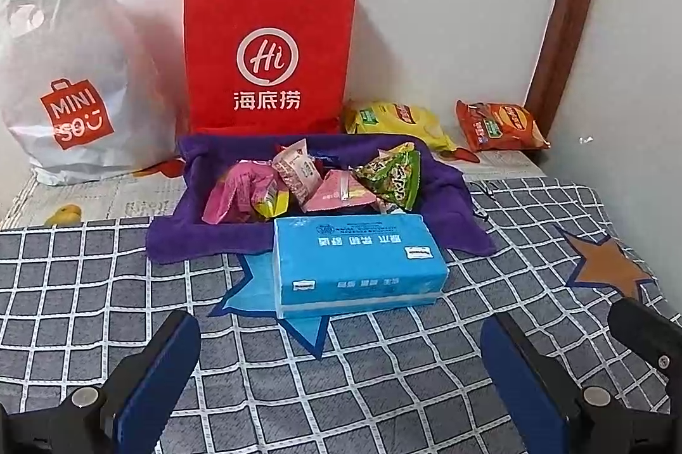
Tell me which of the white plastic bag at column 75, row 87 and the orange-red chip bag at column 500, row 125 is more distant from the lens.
Ranking the white plastic bag at column 75, row 87 and the orange-red chip bag at column 500, row 125 by depth, the farther comes out as the orange-red chip bag.
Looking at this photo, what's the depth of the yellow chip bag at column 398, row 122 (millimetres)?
The yellow chip bag at column 398, row 122 lies at roughly 638mm from the camera.
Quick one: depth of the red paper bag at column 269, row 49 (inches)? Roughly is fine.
Measured from the camera, the red paper bag at column 269, row 49 is 19in away.
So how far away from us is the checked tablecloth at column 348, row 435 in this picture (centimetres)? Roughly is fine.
The distance between the lens and the checked tablecloth at column 348, row 435 is 26cm.
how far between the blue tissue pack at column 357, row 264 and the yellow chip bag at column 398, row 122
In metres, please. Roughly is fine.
The yellow chip bag at column 398, row 122 lies at a distance from the blue tissue pack at column 357, row 264 of about 0.36m.
